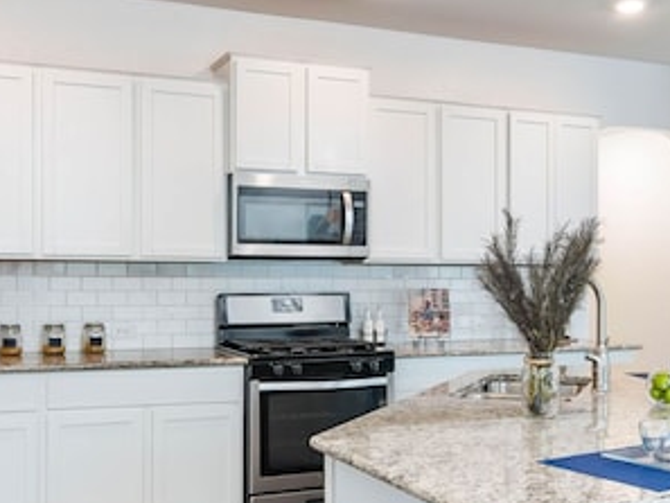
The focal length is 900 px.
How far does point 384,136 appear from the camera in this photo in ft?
16.3

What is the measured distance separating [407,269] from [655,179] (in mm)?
2914

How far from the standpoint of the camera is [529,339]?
2544 mm

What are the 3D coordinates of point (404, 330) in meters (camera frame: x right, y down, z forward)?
(0.42, 0.47, 5.32)

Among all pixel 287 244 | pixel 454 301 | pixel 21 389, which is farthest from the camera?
pixel 454 301

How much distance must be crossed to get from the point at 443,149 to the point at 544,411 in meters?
2.78

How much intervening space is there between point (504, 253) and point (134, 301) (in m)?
2.56

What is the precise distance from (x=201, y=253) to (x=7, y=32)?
1.43 meters

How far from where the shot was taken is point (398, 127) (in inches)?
197

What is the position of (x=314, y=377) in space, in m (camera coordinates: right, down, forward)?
(-0.10, 0.61, 4.33)

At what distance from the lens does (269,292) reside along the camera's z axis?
16.3 feet

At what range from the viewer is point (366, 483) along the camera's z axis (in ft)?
6.70

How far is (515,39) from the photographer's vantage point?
5.53m

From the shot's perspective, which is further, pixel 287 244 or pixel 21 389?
pixel 287 244

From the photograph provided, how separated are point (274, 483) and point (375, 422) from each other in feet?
6.64

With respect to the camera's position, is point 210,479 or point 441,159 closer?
point 210,479

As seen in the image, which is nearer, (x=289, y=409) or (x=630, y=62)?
(x=289, y=409)

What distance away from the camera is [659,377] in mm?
2521

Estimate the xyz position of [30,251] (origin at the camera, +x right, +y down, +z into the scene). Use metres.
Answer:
(-1.40, 0.00, 4.19)

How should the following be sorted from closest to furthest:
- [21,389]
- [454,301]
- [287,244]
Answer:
[21,389] → [287,244] → [454,301]

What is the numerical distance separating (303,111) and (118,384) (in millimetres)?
1644

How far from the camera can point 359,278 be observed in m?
5.22

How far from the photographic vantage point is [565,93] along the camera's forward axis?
5860mm
